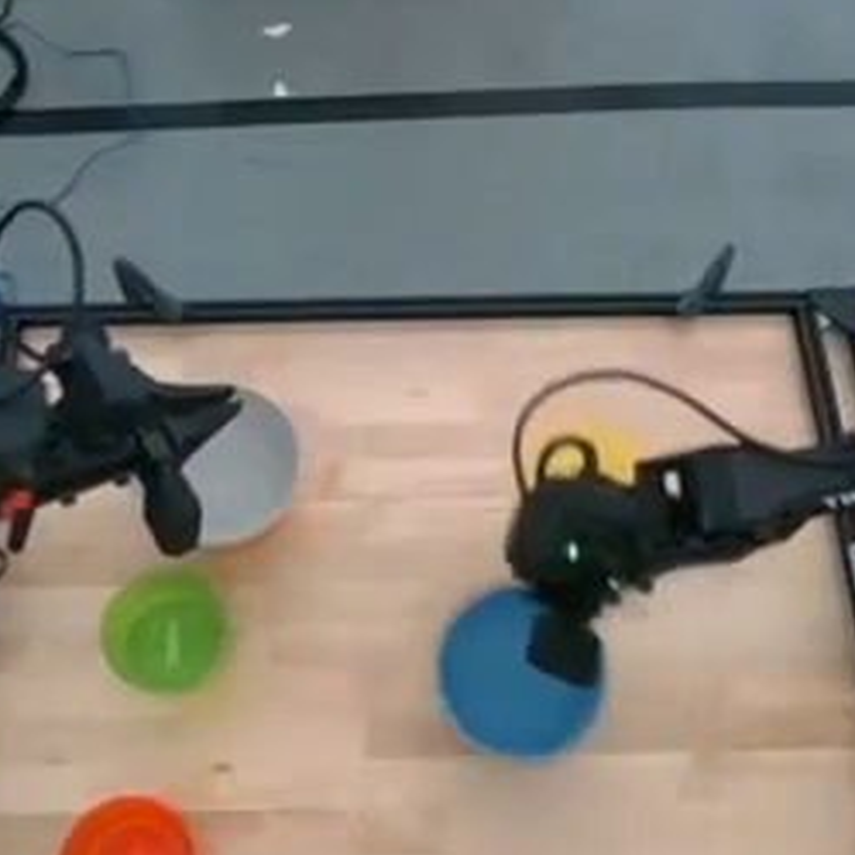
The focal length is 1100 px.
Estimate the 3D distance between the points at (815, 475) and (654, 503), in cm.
10.9
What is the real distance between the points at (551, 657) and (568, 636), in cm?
2.3
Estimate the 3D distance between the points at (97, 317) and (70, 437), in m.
0.10
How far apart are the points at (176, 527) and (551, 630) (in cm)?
30.8
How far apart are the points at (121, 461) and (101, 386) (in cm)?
7.4
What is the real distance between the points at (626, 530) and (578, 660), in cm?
13.3
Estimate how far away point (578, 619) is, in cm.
87.6
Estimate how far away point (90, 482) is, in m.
0.76
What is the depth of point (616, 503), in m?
0.77
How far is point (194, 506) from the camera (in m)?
0.73
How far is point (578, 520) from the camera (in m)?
0.76
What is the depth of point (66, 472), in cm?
73.8
